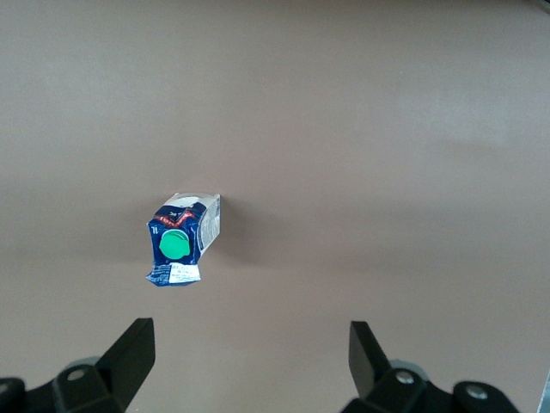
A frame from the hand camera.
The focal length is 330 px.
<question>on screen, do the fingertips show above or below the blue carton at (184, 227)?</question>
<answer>below</answer>
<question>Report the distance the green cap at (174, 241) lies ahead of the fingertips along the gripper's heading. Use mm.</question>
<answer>213 millimetres</answer>
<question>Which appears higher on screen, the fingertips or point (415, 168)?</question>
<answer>point (415, 168)</answer>
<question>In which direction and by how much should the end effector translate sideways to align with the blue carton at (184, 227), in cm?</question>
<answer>left 9.6 centimetres</answer>
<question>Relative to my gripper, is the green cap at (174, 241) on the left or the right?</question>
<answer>left</answer>
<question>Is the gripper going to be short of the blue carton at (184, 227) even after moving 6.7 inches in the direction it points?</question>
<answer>yes</answer>
